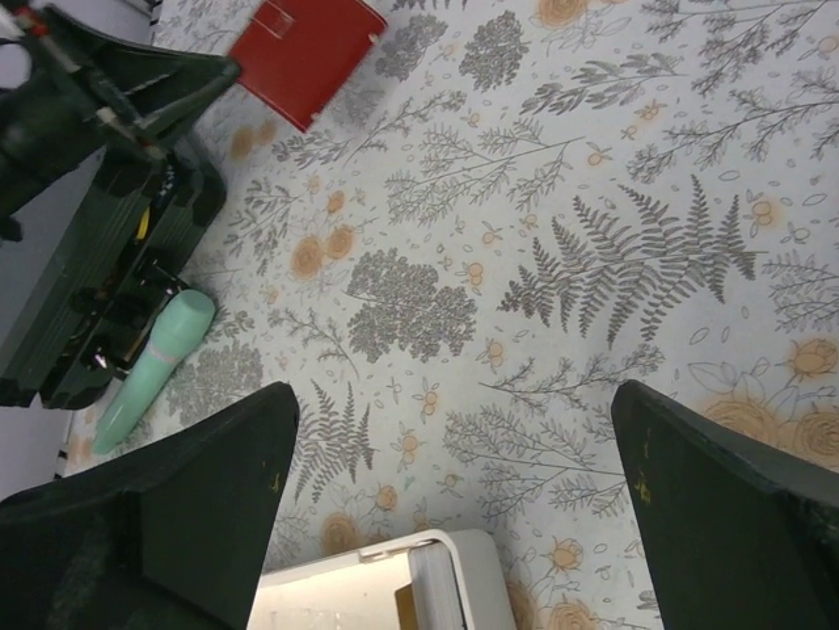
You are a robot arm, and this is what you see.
(1) To grab the wallet, do I steer left or right?
Solution: left
(2) Please estimate how far the wallet lies ahead of the gripper tips along its pointing axis. [m] No need to be exact. Just the number.
Solution: 0.34
